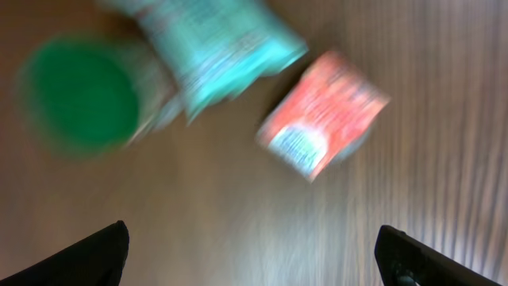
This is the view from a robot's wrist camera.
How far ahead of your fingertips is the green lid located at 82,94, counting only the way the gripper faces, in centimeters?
7.5 centimeters

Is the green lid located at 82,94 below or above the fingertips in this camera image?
Above

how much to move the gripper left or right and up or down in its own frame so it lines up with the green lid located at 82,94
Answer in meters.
Left 0.100 meters and up 0.034 meters

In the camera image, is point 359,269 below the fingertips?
Yes

